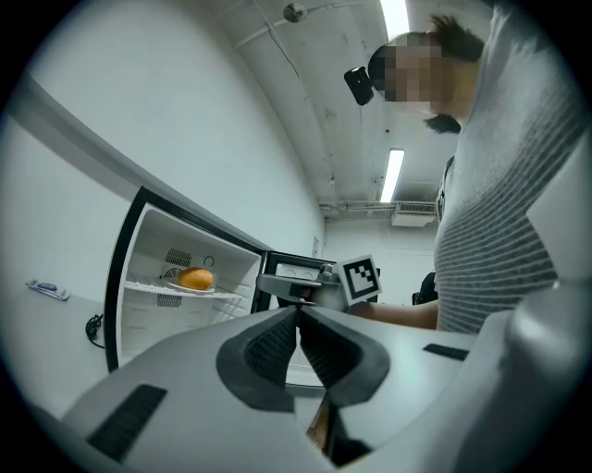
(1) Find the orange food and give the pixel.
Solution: x=195, y=278
